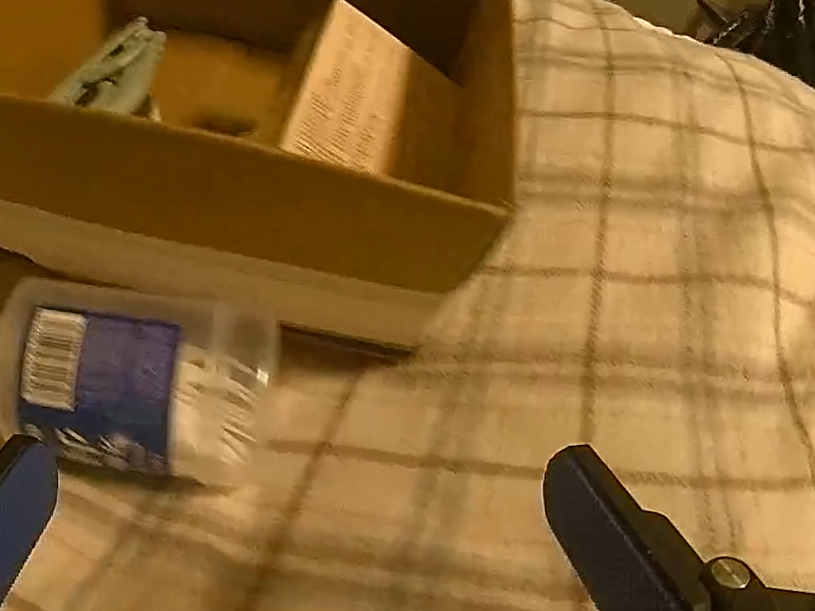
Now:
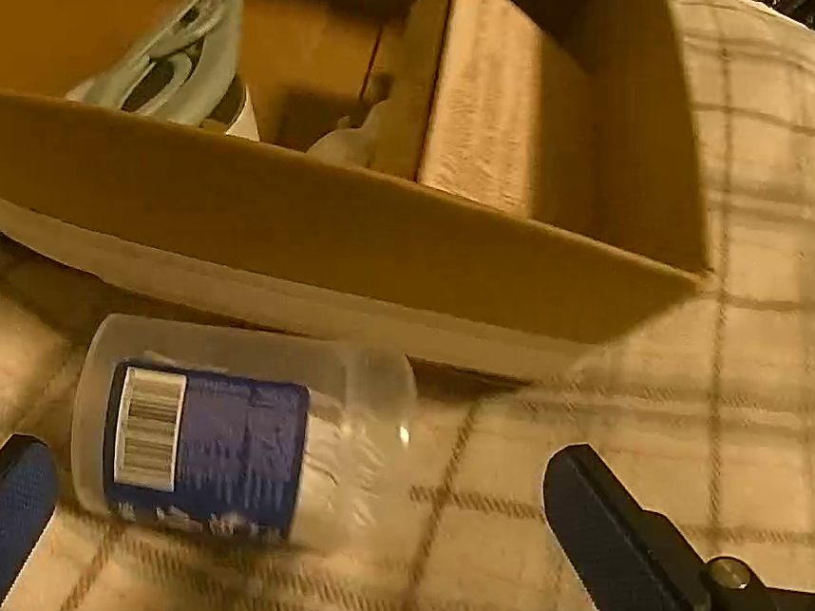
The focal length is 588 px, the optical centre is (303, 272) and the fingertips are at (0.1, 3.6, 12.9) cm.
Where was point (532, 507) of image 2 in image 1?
[400, 455]
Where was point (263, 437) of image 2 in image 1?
[143, 363]
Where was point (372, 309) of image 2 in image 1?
[245, 267]
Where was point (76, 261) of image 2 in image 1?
[11, 243]
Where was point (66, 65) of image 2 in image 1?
[14, 90]
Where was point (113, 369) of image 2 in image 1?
[27, 311]
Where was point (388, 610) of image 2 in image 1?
[264, 542]
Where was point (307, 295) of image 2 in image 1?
[190, 255]
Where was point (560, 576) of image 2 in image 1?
[425, 512]
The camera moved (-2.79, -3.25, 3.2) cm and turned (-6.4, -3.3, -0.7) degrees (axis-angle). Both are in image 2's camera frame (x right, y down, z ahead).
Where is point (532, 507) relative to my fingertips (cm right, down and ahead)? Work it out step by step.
Match in image 1: (400, 455)
Lens distortion: too large to triangulate
Depth ≈ 16.5 cm
Right of the camera ≈ 7.2 cm
Down from the camera ≈ 7.4 cm
From the fingertips = (right, down, depth) - fingertips = (7.2, 7.4, 16.5) - (0.1, 3.6, 12.9) = (7.1, 3.8, 3.6) cm
Between the fingers? no
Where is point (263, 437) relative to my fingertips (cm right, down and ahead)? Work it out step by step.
Match in image 1: (143, 363)
Lens distortion: small
With the camera's turn undone = (143, 363) rotated by (6.4, 3.3, 0.7) degrees = (180, 294)
Parallax in y = 294 - 437 = -143 px
Pixels from centre = 294 - 272 = 22 px
Depth = (focal length · move down - pixels from centre · move ahead) / parallax = (588 · (-3.25) - 22 · 3.2) / (-143) = (-1911 - 70.4) / (-143) = -1981.4 / (-143) = 13.9 cm
Right of the camera = (x - centre x) · depth / focal length = (263 - 303) · 13.9 / 588 = -0.9 cm
Down from the camera = (y - centre y) · depth / focal length = (437 - 272) · 13.9 / 588 = 3.9 cm
From the fingertips = (right, down, depth) - fingertips = (-0.9, 3.9, 13.9) - (0.1, 3.6, 12.9) = (-1.0, 0.3, 1.0) cm
Between the fingers? maybe
